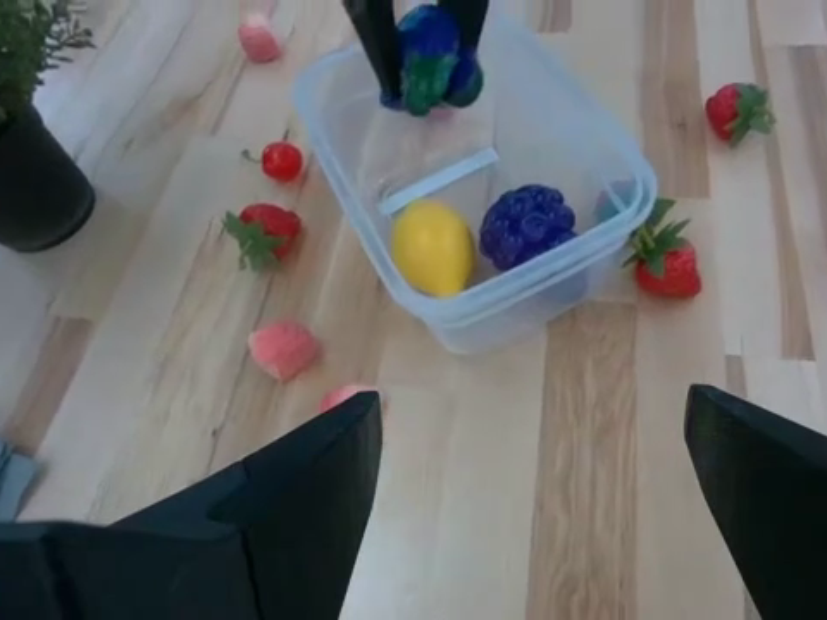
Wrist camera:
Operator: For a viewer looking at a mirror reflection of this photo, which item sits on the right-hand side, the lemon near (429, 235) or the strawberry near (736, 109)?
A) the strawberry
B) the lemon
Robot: B
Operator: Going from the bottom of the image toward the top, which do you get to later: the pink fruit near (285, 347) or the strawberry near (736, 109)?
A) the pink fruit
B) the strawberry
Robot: B
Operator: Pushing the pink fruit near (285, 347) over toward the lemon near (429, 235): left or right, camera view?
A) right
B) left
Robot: A
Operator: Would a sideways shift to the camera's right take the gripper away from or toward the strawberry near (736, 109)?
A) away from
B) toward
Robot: B
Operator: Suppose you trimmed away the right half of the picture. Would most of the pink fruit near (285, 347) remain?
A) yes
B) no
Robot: A
